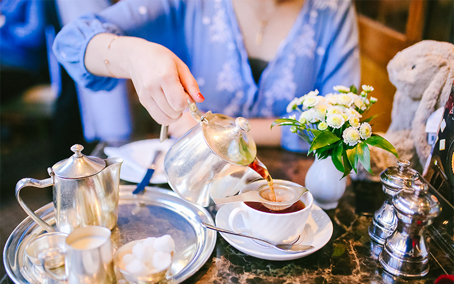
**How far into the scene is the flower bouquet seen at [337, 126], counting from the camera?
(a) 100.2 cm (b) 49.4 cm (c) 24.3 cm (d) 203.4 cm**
(b) 49.4 cm

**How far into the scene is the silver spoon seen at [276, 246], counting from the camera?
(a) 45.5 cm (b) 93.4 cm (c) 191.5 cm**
(a) 45.5 cm

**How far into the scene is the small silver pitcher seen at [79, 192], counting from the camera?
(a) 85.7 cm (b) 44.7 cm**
(b) 44.7 cm

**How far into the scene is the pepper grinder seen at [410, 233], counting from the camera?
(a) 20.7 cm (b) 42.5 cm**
(b) 42.5 cm

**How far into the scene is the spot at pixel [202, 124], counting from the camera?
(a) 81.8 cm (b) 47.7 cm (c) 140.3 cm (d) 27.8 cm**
(b) 47.7 cm

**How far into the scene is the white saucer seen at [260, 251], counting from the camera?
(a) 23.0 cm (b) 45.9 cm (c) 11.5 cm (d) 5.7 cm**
(b) 45.9 cm

